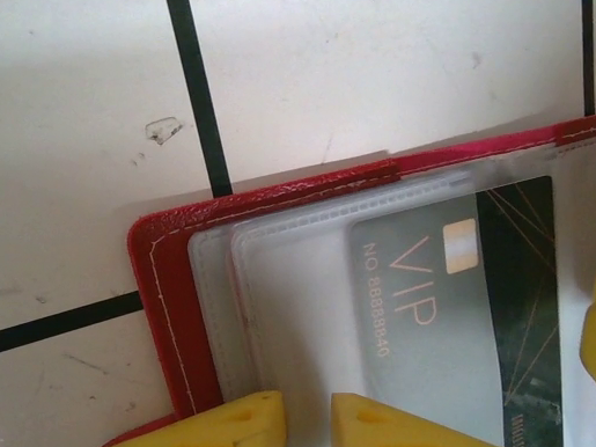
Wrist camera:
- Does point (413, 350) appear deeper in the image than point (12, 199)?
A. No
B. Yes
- B.
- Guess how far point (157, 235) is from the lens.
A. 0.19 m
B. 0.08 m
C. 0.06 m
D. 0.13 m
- B.
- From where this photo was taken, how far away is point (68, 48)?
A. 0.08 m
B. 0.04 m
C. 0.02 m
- A.
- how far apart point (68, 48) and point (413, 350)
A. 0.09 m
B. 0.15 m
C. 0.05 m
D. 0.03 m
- A.
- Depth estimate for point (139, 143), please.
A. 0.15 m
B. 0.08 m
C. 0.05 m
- B.
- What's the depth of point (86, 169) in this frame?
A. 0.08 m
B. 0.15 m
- A.
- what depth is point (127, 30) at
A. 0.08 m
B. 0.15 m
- A.
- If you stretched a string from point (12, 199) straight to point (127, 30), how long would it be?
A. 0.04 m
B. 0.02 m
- A.
